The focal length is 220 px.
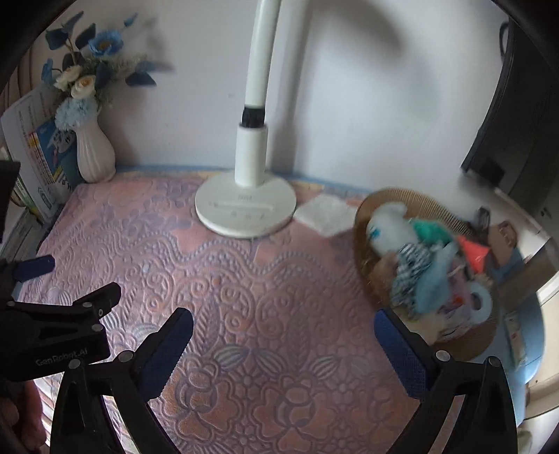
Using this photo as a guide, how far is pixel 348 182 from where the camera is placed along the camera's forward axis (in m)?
0.408

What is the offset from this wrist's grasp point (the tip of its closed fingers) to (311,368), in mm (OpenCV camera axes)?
(31, 93, 67)

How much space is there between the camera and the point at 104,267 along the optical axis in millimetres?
224

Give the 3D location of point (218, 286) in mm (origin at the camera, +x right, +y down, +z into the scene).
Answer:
(-71, 50, 240)

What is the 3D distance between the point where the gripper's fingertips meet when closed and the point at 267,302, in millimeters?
112

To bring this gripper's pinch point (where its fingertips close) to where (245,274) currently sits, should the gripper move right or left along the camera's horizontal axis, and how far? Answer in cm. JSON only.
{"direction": "left", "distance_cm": 4.3}

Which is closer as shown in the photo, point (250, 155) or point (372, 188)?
point (250, 155)

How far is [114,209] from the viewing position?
0.280 metres

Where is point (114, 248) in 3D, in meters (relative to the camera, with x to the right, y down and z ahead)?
(-0.238, 0.007, 0.244)

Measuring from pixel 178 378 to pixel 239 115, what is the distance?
384 mm

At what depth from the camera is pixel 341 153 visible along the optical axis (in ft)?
1.183

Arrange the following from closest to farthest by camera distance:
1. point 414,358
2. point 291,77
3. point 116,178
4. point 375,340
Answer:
point 414,358, point 375,340, point 291,77, point 116,178

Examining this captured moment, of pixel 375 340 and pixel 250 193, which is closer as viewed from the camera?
pixel 375 340

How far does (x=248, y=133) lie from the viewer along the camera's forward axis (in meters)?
0.265

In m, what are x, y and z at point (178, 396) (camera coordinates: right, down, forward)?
(-0.102, 0.153, 0.159)

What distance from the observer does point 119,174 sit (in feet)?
1.183

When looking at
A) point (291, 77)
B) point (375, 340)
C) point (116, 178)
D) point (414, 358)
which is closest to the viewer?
point (414, 358)

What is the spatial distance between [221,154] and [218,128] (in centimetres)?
5.6

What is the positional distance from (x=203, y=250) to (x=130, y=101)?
13.45 inches

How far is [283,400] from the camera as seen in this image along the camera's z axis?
0.571 feet

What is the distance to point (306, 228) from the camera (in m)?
0.307

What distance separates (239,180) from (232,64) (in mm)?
197

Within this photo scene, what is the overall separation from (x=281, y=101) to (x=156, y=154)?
0.279m

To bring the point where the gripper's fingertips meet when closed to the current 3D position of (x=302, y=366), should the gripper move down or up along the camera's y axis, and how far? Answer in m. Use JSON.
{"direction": "down", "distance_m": 0.090}

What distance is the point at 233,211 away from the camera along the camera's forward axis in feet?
0.967

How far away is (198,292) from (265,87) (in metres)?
0.269

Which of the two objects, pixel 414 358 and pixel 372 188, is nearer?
pixel 414 358
